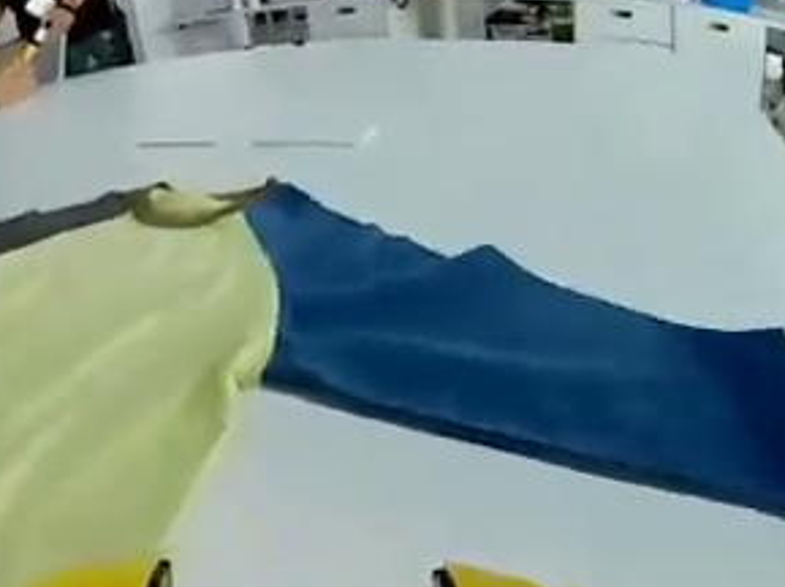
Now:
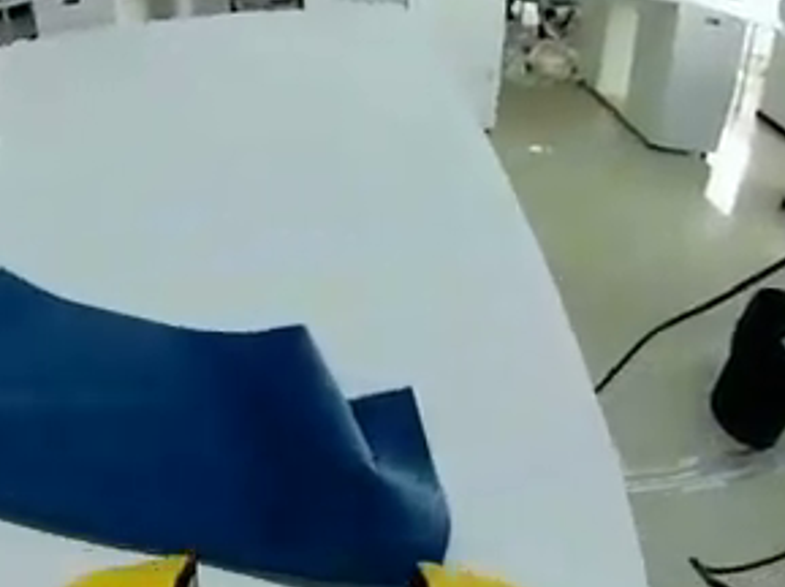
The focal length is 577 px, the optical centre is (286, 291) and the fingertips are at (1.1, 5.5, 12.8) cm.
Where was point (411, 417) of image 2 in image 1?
out of view
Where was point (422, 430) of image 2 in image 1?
out of view
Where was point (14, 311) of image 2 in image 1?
[498, 283]
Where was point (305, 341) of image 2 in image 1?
out of view
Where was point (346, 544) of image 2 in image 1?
out of view
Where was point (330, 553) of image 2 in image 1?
out of view
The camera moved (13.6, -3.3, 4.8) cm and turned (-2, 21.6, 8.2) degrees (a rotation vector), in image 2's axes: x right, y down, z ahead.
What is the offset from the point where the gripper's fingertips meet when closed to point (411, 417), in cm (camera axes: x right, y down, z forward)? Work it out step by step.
In image 1: out of view, so can't triangulate
Depth by eye ≈ 20.2 cm
Right of the camera ≈ 4.5 cm
Down from the camera ≈ 4.5 cm
Offset = (right, down, depth) − fingertips = (4.5, 4.5, 20.2) − (1.1, 5.5, 12.8) = (3.4, -1.0, 7.4) cm
Would the fingertips close on that exact spot? no
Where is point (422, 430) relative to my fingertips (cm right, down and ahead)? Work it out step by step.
In image 1: out of view, so can't triangulate
Depth by eye ≈ 19.6 cm
Right of the camera ≈ 4.8 cm
Down from the camera ≈ 4.9 cm
Offset = (right, down, depth) − fingertips = (4.8, 4.9, 19.6) − (1.1, 5.5, 12.8) = (3.7, -0.6, 6.8) cm
Would the fingertips close on that exact spot? no
